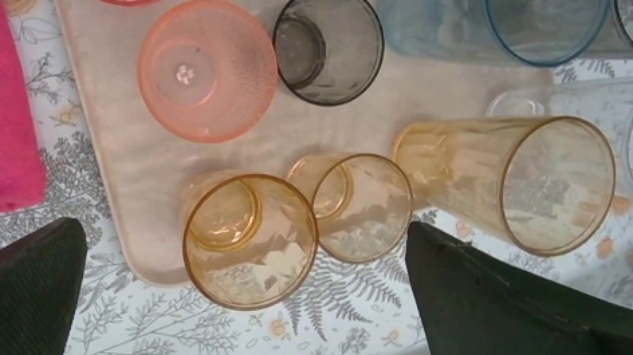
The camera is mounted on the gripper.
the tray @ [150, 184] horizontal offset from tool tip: 0.067 meters left
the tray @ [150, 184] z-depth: 0.382 meters
